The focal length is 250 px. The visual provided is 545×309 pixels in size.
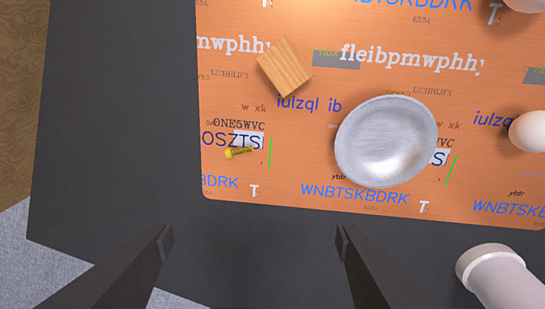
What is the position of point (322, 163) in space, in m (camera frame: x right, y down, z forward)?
(0.071, 0.012, 0.355)

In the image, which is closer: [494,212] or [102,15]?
[102,15]

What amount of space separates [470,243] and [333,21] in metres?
0.391

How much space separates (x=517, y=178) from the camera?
0.348m

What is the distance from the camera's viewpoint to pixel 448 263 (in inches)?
16.26

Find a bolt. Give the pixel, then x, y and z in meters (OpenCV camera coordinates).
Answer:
(237, 151), at (-0.048, -0.004, 0.344)

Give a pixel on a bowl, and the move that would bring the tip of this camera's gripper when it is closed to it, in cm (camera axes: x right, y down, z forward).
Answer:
(385, 141), offset (15.9, -6.0, 19.4)

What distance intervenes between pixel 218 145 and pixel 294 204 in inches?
5.61

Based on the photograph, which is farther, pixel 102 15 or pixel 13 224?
pixel 13 224

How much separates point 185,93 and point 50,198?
0.297 m

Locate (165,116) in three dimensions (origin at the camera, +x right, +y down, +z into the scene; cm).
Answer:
(-14.5, -5.2, 34.3)

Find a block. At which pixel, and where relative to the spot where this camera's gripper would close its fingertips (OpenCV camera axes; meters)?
(285, 66), offset (0.024, -0.141, 0.144)

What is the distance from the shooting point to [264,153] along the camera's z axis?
35.4cm

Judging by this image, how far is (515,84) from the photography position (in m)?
0.302

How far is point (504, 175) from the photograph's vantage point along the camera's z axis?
13.65 inches

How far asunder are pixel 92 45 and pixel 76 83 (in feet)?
0.187

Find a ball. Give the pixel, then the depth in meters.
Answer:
[529, 131], 0.285 meters

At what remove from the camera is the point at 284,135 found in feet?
1.123

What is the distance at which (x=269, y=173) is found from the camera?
0.366m

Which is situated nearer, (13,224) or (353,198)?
(353,198)

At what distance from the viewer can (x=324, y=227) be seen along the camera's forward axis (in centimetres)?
39.9
